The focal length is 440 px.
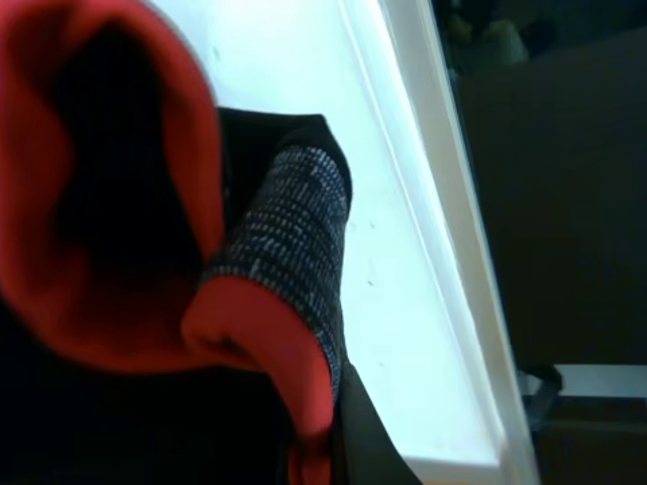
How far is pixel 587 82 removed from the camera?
62.2 cm

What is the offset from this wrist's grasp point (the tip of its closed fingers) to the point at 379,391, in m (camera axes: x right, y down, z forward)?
(0.052, 0.097, 0.291)

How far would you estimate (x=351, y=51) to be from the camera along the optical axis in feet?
0.645

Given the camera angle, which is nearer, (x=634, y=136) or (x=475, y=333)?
(x=475, y=333)

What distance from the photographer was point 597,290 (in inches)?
23.92

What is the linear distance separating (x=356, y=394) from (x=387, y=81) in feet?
0.530

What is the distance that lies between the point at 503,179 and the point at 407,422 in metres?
0.398

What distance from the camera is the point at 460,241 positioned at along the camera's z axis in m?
0.278

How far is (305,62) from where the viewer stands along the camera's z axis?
0.203 m

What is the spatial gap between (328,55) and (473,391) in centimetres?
30.1

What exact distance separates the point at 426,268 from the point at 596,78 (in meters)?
0.528

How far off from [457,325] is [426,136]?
14.8cm

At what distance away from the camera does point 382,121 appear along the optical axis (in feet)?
0.713

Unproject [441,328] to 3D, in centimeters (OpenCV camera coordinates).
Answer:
(8.4, 6.1, 31.5)

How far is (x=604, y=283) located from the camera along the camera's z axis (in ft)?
1.983

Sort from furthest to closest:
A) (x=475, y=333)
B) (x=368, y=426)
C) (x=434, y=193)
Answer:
(x=475, y=333), (x=434, y=193), (x=368, y=426)

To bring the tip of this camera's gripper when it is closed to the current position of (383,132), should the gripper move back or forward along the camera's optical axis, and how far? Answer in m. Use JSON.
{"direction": "forward", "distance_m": 0.127}

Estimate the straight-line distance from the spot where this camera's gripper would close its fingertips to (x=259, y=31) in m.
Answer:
0.167

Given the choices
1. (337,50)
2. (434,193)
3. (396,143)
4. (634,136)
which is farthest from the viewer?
(634,136)

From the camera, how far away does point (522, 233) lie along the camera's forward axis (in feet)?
2.100

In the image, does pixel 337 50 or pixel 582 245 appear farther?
pixel 582 245

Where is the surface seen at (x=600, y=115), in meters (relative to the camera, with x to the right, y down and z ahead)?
(0.385, -0.177, 0.612)

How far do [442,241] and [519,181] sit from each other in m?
0.438

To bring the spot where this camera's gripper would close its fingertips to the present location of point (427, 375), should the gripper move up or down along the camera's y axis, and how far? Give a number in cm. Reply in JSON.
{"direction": "down", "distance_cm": 7.3}

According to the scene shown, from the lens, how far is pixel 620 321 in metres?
0.599

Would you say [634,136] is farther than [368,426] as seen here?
Yes

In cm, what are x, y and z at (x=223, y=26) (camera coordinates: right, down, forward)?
(-4.6, -9.9, 19.8)
